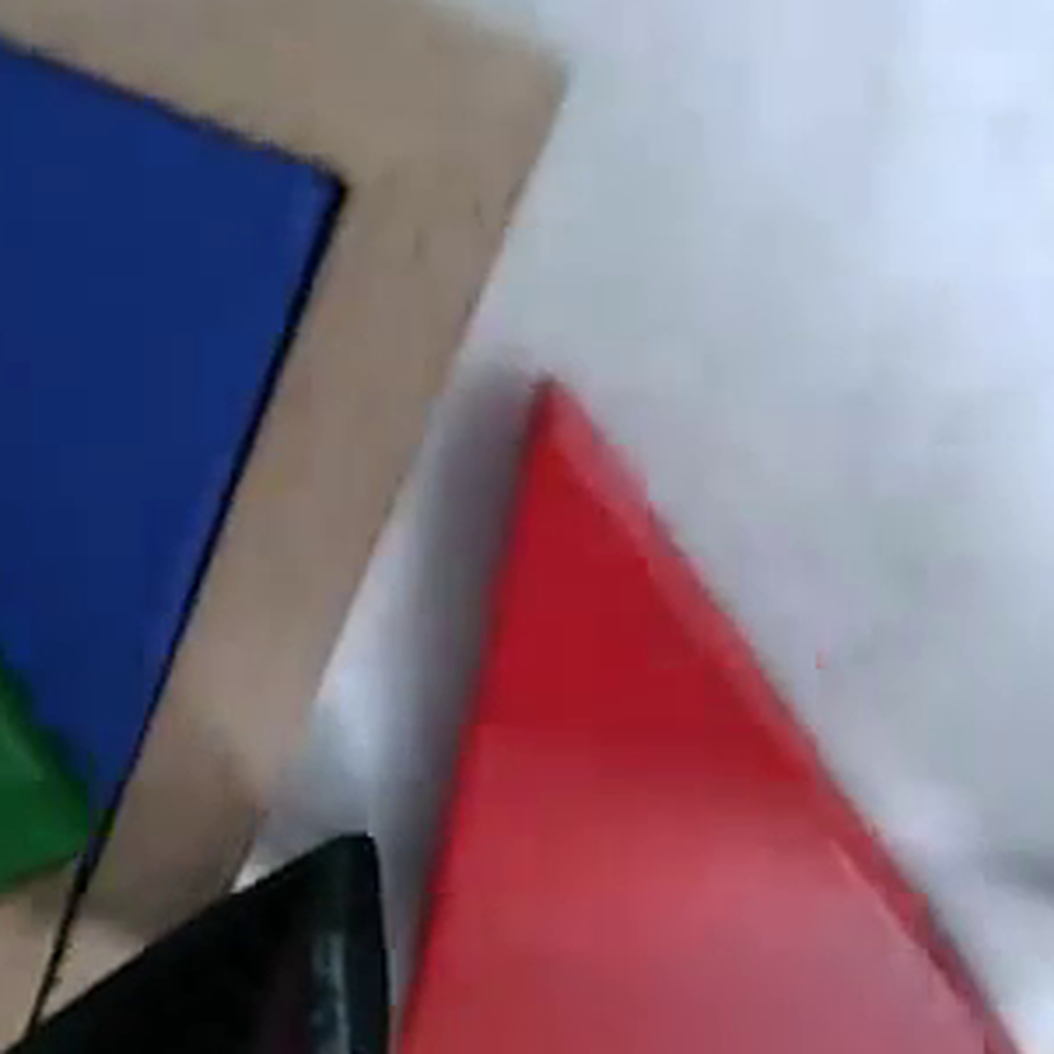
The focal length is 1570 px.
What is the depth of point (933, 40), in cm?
9.6
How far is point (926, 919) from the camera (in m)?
0.12
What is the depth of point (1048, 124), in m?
0.10
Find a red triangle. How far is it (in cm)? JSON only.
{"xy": [691, 1017], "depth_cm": 12.1}
